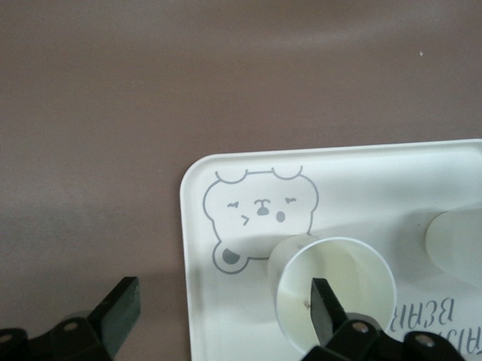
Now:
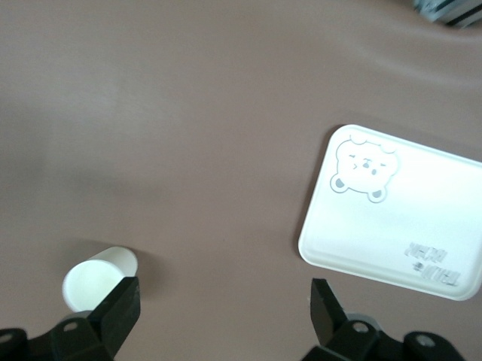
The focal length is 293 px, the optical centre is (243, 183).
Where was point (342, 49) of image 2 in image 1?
[153, 48]
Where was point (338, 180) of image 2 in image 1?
[226, 251]
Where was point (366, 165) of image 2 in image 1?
[263, 210]
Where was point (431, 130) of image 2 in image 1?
[344, 119]
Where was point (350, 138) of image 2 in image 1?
[219, 178]
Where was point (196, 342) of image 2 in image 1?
out of view
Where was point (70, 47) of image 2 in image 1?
out of view
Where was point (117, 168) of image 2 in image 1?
out of view
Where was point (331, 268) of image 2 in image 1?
out of view
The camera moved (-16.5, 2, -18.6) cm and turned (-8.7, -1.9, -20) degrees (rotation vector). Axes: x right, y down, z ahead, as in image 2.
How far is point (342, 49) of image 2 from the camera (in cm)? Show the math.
Match in image 1: (153, 48)
Lens distortion: small
Without the rotation = (153, 48) rotated by (8.7, 1.9, 20) degrees = (219, -32)
Parallax in x = 219 - 342 = -123 px
Pixels from centre = 219 - 243 = -24 px
Depth = (focal length · move right - pixels from centre · move ahead) / parallax = (293 · (-16.5) - (-24) · (-18.6)) / (-123) = (-4834.5 - 446.4) / (-123) = -5280.9 / (-123) = 42.9 cm
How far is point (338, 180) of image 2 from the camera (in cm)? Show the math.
Match in image 1: (226, 251)
Lens distortion: small
Without the rotation = (226, 251) rotated by (8.7, 1.9, 20) degrees = (222, 198)
Parallax in x = 222 - 338 = -116 px
Pixels from centre = 222 - 243 = -21 px
Depth = (focal length · move right - pixels from centre · move ahead) / parallax = (293 · (-16.5) - (-21) · (-18.6)) / (-116) = (-4834.5 - 390.6) / (-116) = -5225.1 / (-116) = 45.0 cm
